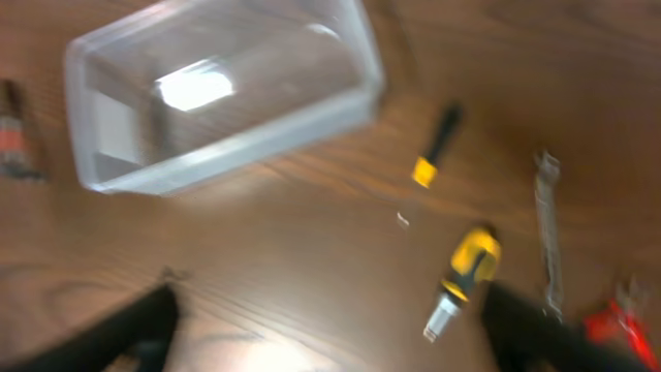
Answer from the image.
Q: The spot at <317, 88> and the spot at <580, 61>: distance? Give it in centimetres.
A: About 29.9cm.
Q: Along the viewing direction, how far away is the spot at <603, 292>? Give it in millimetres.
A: About 320mm.
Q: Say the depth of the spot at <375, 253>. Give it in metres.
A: About 0.368m.
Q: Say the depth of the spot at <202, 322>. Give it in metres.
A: About 0.388m.
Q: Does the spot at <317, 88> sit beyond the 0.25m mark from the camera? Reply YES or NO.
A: YES.
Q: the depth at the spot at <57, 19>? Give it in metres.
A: About 0.536m.
